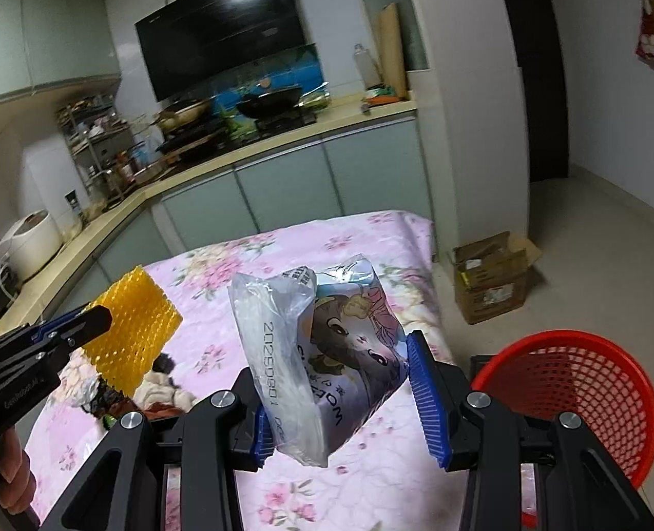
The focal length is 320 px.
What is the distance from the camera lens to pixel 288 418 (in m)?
0.07

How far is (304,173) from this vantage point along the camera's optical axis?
1202 millimetres

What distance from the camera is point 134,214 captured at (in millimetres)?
1105

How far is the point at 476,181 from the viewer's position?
0.97 metres

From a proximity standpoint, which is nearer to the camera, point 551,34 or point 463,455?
point 463,455

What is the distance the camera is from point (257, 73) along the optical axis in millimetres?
1426

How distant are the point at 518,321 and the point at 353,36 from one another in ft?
5.16

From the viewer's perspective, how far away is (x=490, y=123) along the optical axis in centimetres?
85.4

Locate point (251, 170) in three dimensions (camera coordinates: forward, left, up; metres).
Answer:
(1.180, 0.301, 0.370)

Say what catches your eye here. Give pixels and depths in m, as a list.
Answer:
- printed plastic wrapper (324, 358): 0.092 m
- basket (566, 388): 0.271 m

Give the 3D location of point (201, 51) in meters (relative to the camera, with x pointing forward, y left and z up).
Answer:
(1.234, 0.656, 1.068)

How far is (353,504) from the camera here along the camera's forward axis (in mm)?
185

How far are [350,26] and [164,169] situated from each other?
1.25 meters

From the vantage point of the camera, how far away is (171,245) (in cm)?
133.2

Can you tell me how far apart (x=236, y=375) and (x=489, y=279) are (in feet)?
3.10

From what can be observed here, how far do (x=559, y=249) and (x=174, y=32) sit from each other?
2231 mm

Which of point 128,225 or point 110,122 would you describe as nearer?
point 128,225

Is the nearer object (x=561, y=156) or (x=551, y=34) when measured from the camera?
(x=551, y=34)
